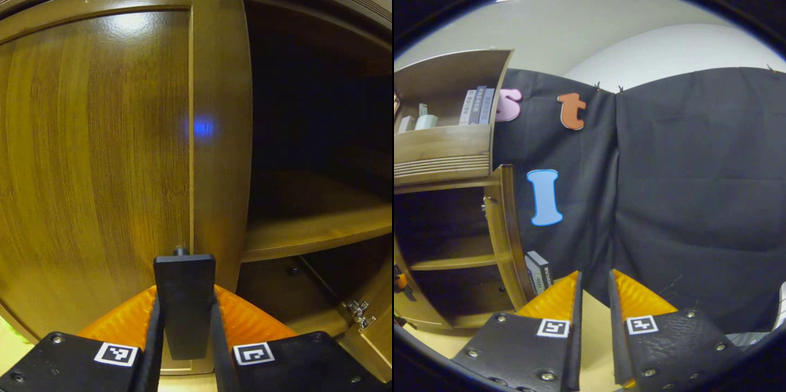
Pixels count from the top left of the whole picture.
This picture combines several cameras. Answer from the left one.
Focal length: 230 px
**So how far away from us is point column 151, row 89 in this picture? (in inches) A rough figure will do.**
5

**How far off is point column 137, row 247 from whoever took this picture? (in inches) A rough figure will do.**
7

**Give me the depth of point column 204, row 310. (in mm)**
110

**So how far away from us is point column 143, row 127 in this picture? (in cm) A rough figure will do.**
13

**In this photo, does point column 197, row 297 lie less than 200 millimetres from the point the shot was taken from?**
Yes

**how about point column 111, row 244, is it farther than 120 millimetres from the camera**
Yes

